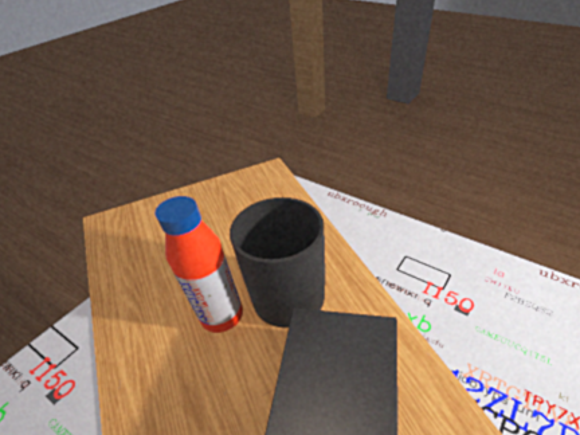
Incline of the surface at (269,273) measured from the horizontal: 90°
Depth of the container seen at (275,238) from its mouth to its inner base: 9.8 centimeters
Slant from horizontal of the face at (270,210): 90°
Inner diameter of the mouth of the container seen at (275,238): 7.4 centimeters
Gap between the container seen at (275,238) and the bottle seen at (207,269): 0.8 centimeters
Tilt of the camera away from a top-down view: 49°
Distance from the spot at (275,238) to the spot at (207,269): 9.3 centimeters
